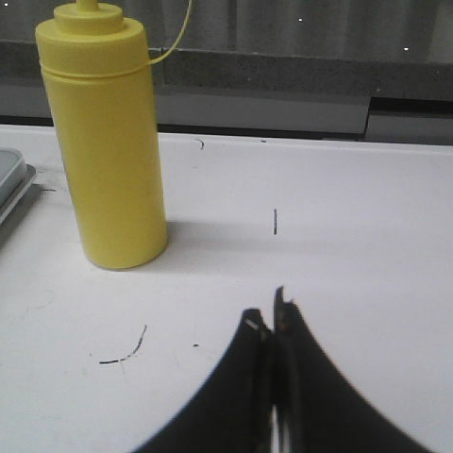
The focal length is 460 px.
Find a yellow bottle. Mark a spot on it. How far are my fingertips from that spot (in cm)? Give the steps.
Where the fingertips would meet: at (275, 343), depth ≈ 11.7 cm
Yellow bottle: at (92, 49), depth ≈ 25.0 cm
Forward = object depth - fingertip depth = 25.0 - 11.7 = 13.3 cm
Right of the fingertips ≈ -9.4 cm
Down from the fingertips ≈ -12.1 cm
Total distance = √(forward² + right² + down²) = √(13.3² + (-9.4)² + (-12.1)²) = 20.3 cm
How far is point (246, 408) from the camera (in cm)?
7.1
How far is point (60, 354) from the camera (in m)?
0.279
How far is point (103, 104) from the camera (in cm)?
26.7
